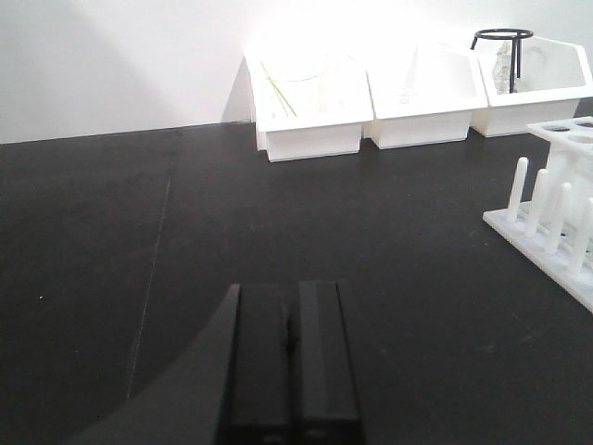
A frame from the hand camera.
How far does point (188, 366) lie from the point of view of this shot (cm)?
8.1cm
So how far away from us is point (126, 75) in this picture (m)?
0.759m
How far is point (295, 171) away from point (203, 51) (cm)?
29.8cm
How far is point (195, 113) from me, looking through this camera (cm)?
80.4cm
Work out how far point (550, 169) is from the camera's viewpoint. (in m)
0.414m
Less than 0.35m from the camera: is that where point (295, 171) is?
no
